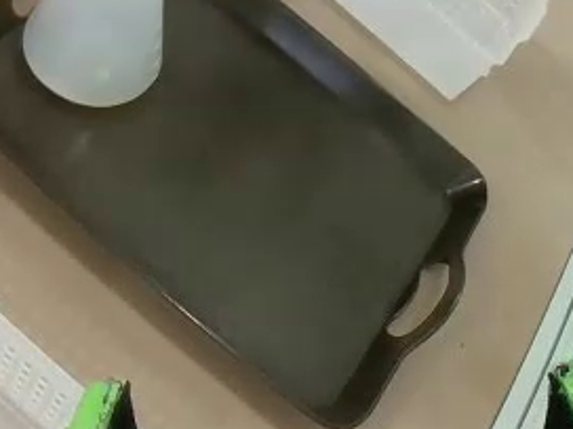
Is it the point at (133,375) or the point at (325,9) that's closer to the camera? the point at (133,375)
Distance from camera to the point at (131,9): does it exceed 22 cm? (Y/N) Y
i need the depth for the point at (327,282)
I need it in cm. 54.8 cm
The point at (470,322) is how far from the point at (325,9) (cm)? 31.6 cm
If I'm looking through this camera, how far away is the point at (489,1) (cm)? 81.4 cm
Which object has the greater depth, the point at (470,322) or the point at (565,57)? the point at (565,57)
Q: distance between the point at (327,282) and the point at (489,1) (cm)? 44.0 cm
